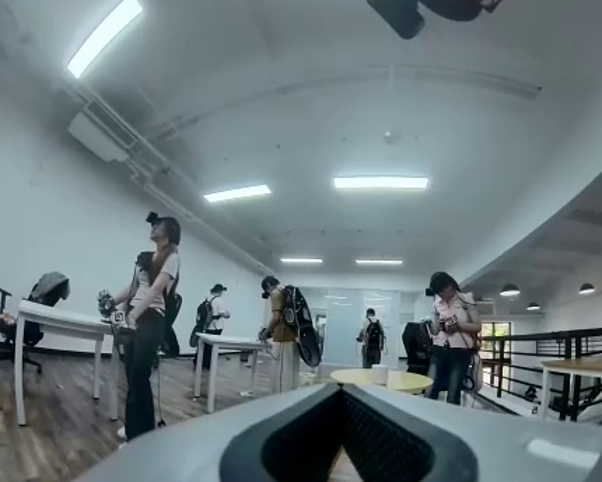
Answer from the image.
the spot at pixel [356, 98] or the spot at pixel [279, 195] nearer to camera The spot at pixel [356, 98] is nearer the lens.
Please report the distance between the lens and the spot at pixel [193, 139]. Maybe 10.8 feet.
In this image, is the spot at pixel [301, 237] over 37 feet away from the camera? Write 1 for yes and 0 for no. 0
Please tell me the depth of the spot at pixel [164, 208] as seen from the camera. It's about 12.6 feet away.
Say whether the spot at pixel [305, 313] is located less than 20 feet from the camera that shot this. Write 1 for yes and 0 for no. 1
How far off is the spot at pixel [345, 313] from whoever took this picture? 18.5 feet, roughly.
